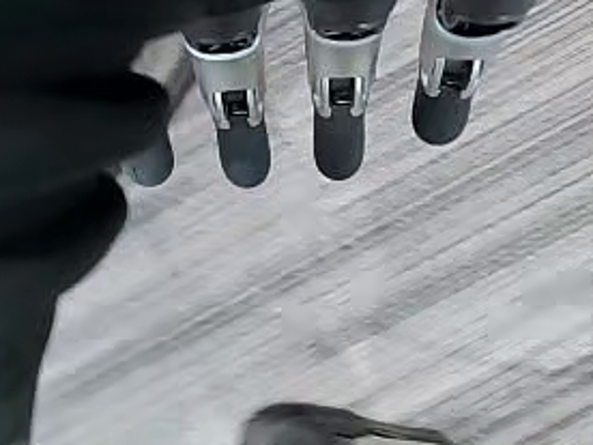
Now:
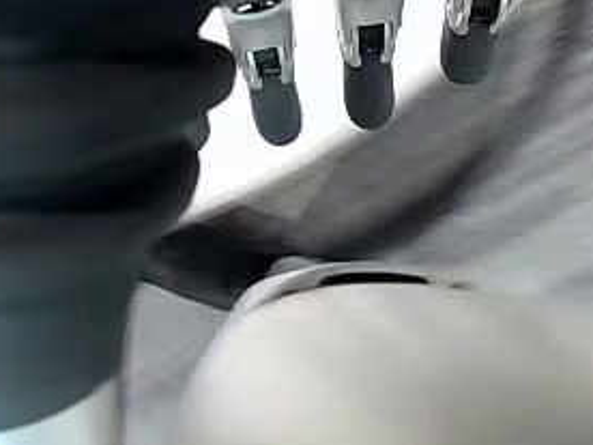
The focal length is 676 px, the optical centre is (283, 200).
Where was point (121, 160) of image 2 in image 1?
on the gripper
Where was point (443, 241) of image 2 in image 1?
hidden
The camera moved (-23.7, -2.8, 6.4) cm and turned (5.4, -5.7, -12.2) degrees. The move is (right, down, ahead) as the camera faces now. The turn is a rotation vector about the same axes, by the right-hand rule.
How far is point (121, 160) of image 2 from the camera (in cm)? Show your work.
Match in image 1: it moves with the camera, so can't triangulate
Estimated depth: about 6.3 cm
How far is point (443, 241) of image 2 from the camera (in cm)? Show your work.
Match in image 1: hidden, so can't triangulate
Estimated depth: about 57.5 cm
